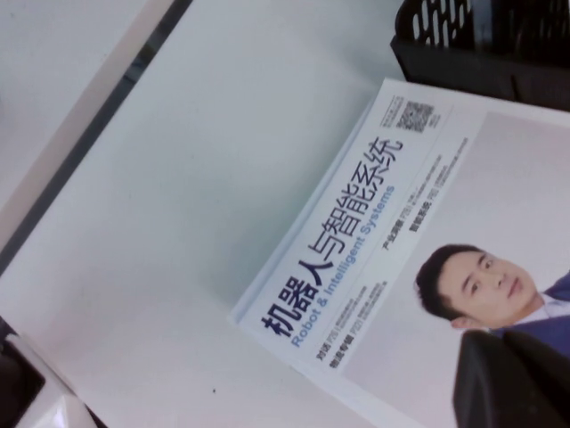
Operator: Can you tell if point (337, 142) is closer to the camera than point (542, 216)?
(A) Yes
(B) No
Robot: (B)
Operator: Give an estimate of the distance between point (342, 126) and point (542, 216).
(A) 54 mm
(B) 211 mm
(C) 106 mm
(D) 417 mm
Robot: (B)
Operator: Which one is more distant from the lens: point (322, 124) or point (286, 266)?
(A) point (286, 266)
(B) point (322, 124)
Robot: (B)
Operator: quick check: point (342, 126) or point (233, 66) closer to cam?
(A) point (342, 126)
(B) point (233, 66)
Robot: (A)
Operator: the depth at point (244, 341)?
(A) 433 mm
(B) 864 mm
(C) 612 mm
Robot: (A)
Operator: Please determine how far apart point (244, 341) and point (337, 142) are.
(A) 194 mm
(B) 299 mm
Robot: (A)
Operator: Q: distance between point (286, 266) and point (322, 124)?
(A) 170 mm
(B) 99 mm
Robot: (A)
